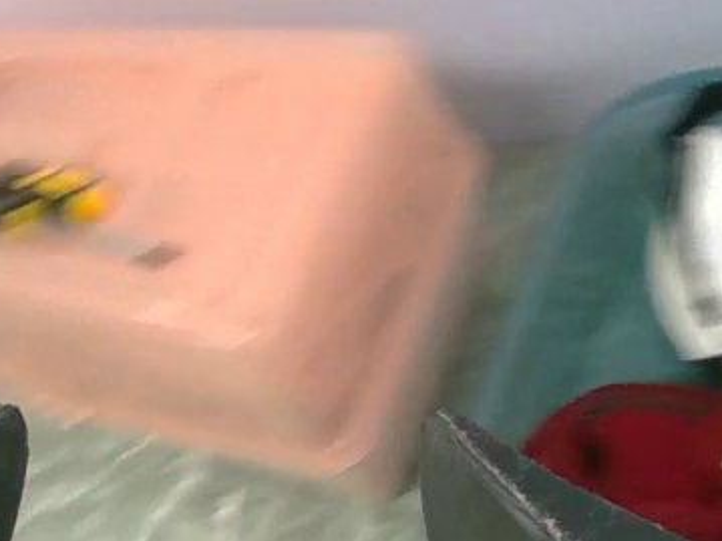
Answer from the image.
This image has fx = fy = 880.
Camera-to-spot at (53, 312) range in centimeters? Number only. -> 41.9
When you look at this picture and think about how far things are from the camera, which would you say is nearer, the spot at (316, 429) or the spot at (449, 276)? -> spot at (316, 429)
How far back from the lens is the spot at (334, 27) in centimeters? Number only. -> 59.3
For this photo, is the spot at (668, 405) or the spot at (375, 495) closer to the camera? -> spot at (668, 405)
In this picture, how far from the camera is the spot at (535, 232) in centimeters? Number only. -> 60.2
